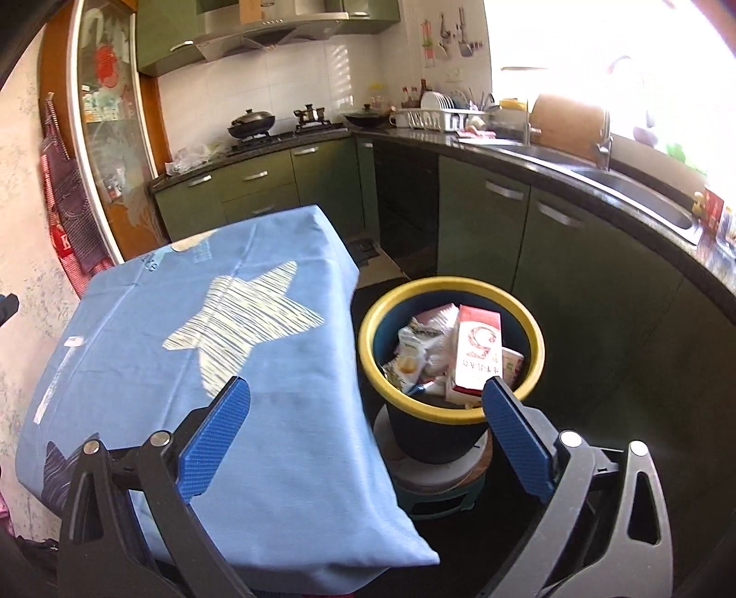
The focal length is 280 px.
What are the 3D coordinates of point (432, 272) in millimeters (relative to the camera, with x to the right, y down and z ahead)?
(287, -124, 1178)

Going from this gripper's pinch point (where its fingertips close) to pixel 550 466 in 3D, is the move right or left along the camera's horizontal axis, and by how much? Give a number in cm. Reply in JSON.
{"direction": "right", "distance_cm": 5.1}

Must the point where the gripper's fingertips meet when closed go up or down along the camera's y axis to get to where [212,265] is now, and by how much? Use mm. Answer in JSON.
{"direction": "up", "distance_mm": 100}

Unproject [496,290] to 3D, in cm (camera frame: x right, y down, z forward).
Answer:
(19.2, -1.6, 38.3)

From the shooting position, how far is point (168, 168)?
1.374 metres

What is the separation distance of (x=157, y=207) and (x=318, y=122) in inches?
46.35

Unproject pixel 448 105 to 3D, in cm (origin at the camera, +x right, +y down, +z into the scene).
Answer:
(44.2, -103.7, 118.5)

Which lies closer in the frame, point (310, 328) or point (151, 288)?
point (310, 328)

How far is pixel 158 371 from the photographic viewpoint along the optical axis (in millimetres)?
260

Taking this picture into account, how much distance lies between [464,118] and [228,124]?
5.216ft

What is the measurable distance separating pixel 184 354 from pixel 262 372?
0.116 m

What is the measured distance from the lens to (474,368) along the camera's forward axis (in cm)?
26.5

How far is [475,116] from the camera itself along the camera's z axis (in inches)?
41.65

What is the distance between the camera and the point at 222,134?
1596 millimetres

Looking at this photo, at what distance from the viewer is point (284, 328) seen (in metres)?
0.301

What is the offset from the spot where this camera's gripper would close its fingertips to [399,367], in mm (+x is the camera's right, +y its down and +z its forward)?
(40, 39, 191)

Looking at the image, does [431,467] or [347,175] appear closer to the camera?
[431,467]

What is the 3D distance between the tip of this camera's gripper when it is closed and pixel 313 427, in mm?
109

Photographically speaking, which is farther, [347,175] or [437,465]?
[347,175]

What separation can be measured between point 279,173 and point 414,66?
1.156 metres

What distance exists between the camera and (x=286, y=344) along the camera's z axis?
11.14 inches

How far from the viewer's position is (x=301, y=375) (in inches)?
9.83

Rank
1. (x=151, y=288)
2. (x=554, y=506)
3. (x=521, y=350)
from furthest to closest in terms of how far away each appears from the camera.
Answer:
(x=151, y=288) → (x=521, y=350) → (x=554, y=506)

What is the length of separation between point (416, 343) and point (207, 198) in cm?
161.4

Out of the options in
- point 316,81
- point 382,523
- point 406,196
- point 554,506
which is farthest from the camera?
point 316,81

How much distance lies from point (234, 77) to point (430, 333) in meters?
2.193

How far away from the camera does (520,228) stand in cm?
61.8
